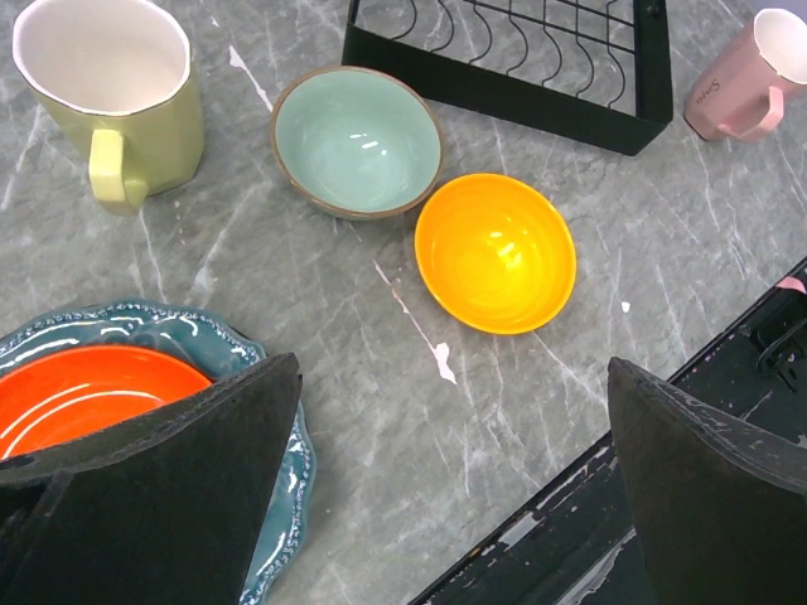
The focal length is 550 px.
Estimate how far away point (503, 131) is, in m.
0.499
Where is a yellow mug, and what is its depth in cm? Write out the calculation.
Location: (100, 49)
Edge pixels: (58, 123), (190, 44)
Apparent size = √((190 − 58)² + (123 − 44)²) = 154 px
Real size ≈ 8.2 cm
Distance from the camera = focal length × real size ÷ apparent size = 550 × 8.2 ÷ 154 = 29.3 cm
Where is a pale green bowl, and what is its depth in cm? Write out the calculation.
Location: (356, 126)
Edge pixels: (272, 143), (441, 143)
Apparent size = 441 − 272 = 169 px
Real size ≈ 11.8 cm
Distance from the camera = focal length × real size ÷ apparent size = 550 × 11.8 ÷ 169 = 38.4 cm
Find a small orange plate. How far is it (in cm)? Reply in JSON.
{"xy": [77, 391], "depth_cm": 30.4}
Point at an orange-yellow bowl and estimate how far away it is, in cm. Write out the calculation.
Location: (493, 240)
Edge pixels: (495, 174), (495, 333)
Apparent size = 333 − 174 = 159 px
Real size ≈ 12.4 cm
Distance from the camera = focal length × real size ÷ apparent size = 550 × 12.4 ÷ 159 = 42.9 cm
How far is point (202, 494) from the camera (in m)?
0.098
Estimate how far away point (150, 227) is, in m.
0.379
